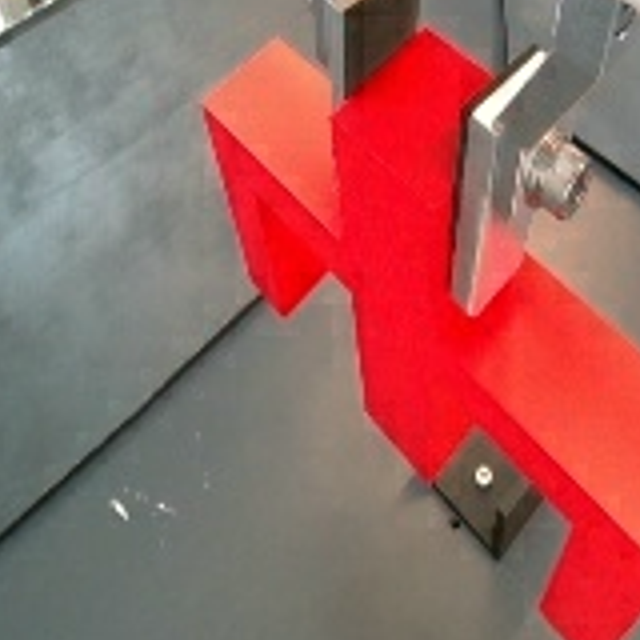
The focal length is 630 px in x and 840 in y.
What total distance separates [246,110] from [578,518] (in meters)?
0.135

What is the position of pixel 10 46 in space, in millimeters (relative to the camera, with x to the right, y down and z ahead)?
(-196, -131, 422)

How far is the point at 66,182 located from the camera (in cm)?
44.0

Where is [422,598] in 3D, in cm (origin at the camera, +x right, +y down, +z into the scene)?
(6.1, 12.5, 36.8)

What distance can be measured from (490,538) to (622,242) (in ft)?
0.735

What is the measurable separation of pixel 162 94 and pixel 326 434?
8.50 inches

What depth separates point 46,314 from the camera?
436mm

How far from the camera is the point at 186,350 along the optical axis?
0.471 m

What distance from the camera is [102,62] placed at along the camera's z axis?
1.461 feet

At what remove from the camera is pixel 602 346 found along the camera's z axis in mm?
152

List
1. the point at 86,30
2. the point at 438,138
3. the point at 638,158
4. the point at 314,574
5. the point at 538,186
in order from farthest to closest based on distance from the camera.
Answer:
the point at 638,158, the point at 86,30, the point at 314,574, the point at 438,138, the point at 538,186

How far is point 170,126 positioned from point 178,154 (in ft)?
0.051

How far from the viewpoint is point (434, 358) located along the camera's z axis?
0.165 meters

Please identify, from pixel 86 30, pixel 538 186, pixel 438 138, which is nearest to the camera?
pixel 538 186

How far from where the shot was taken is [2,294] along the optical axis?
426 mm

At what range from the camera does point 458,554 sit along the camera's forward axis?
0.377m

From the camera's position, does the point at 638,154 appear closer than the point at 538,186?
No

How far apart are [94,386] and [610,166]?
1.409 feet

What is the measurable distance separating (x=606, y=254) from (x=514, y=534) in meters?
0.200

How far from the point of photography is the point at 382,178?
0.472 ft

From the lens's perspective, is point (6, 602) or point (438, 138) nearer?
point (438, 138)

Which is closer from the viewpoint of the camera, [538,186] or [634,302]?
[538,186]

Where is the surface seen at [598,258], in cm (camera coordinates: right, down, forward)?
(21.7, -3.7, 47.0)
